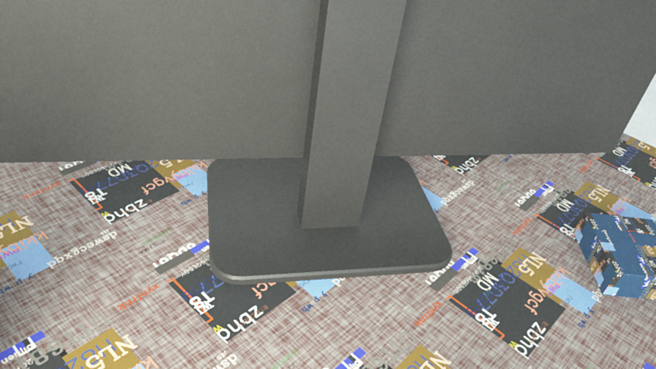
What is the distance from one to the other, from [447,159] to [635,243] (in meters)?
0.211

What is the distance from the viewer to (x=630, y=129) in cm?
213.7

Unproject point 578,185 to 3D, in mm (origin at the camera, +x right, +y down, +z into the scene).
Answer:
(287, 1, 621)

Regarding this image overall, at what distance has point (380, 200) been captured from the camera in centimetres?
54.2

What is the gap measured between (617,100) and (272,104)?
1.055 ft

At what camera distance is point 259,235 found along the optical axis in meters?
0.484

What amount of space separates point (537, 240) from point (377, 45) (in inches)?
10.78

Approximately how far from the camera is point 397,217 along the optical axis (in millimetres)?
526

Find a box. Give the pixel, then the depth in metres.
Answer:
(619, 253), 0.493 metres

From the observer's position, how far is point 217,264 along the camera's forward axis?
0.452m

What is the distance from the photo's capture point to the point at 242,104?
1.421 feet

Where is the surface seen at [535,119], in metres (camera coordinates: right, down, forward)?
(0.192, -0.060, 0.501)

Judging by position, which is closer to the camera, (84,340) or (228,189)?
(84,340)

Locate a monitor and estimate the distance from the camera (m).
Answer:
(318, 107), 0.417 m

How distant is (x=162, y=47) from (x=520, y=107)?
0.309 metres

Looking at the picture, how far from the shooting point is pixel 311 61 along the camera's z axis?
1.379 ft

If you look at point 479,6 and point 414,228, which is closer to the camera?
point 479,6

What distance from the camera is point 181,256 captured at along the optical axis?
46.7 centimetres

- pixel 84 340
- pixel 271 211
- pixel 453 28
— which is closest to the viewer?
pixel 84 340
